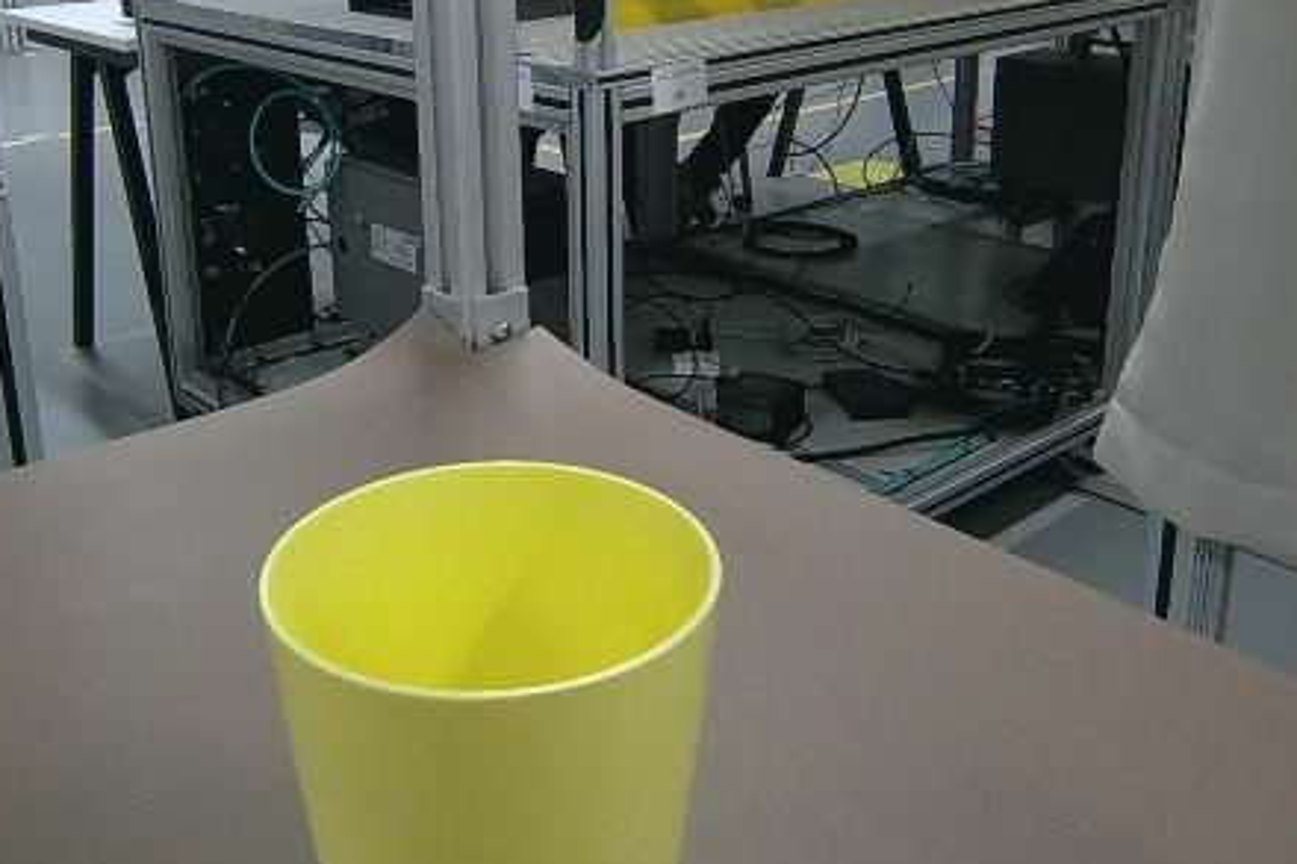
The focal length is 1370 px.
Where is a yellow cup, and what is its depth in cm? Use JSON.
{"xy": [493, 623], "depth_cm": 28.7}
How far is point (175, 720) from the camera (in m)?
0.36
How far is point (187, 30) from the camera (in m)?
2.20
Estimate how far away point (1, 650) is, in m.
0.40
